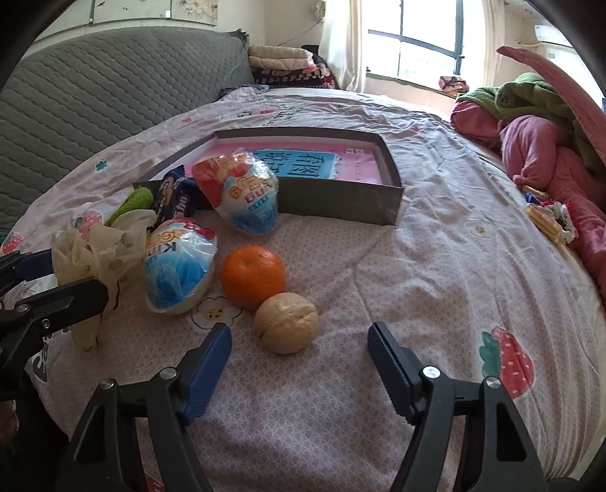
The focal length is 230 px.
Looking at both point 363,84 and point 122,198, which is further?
point 363,84

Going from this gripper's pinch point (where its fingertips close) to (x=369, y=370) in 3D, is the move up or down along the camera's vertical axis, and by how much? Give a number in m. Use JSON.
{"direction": "down", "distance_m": 0.019}

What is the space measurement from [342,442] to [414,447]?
5.6cm

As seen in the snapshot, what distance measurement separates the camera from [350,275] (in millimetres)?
153

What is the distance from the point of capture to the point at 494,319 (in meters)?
0.125

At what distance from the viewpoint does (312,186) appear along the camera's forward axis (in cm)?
18.8

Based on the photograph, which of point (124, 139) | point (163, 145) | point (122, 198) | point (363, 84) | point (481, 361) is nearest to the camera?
point (481, 361)

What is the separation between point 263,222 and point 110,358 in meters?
0.149

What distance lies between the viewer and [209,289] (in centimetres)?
14.9

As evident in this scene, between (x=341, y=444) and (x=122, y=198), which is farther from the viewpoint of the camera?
(x=122, y=198)

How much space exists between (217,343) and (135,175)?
0.380 metres

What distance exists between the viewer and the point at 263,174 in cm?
15.7

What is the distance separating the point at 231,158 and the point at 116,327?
0.490 feet

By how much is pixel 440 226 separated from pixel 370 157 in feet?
0.554

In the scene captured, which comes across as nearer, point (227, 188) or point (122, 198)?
point (227, 188)

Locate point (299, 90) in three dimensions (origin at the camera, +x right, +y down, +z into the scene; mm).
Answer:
(-8, -1157, 1227)

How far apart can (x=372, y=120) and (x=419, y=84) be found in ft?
8.101

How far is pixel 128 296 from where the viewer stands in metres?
0.142

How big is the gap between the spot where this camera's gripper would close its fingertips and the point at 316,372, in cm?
2.7

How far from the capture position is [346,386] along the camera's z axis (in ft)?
0.346

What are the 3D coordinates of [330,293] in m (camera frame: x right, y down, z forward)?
(0.019, 0.018, 0.145)

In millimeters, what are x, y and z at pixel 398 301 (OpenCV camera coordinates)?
(62, 23, 136)

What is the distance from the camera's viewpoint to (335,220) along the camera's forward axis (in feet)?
0.654

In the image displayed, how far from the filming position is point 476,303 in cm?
13.4

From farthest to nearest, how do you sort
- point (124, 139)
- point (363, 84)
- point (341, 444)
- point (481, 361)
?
point (363, 84), point (124, 139), point (481, 361), point (341, 444)

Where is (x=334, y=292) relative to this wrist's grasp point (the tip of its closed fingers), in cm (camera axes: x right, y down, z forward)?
(2.0, -1.9, 1.6)

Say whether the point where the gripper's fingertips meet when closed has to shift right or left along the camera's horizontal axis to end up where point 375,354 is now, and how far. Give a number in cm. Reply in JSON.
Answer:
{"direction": "right", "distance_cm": 3.5}
